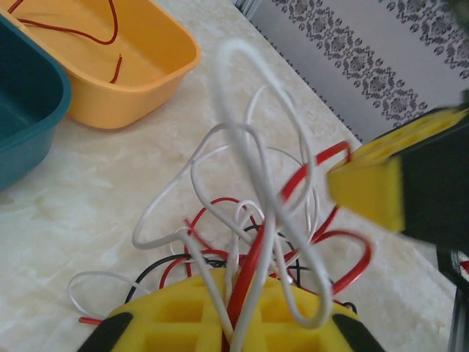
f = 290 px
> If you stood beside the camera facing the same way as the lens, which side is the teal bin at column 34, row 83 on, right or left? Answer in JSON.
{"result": "left"}
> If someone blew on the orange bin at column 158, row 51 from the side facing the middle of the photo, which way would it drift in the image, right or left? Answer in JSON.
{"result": "left"}
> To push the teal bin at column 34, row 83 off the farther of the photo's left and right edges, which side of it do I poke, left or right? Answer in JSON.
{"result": "left"}
